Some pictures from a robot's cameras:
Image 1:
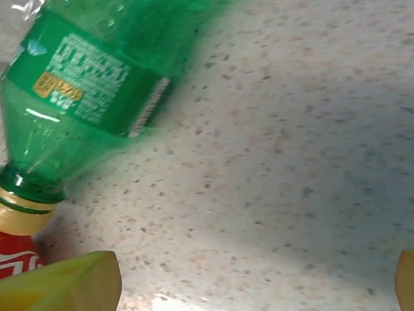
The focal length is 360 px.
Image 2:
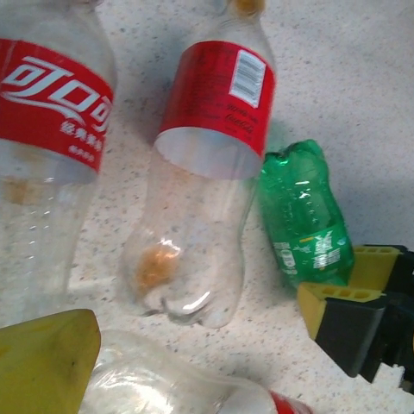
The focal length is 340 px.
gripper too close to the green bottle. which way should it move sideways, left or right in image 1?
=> right
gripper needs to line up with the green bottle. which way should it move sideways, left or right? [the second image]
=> right
